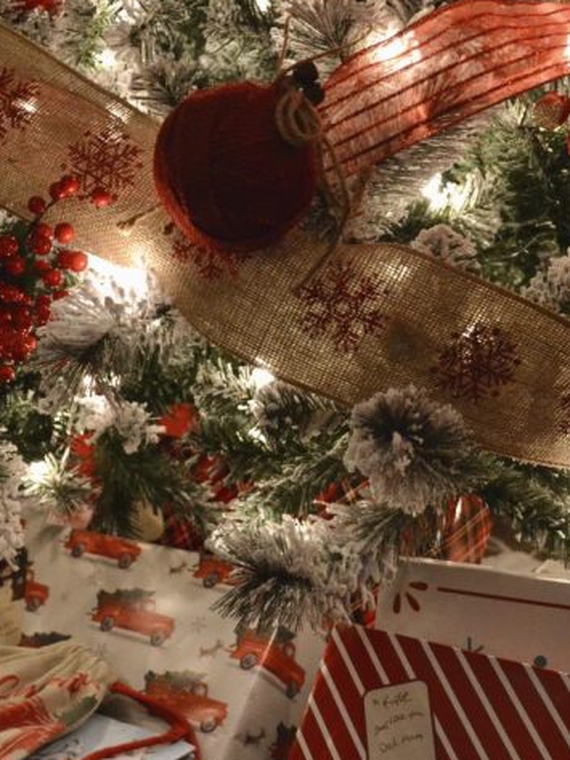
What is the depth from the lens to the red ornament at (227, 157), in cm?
73.5
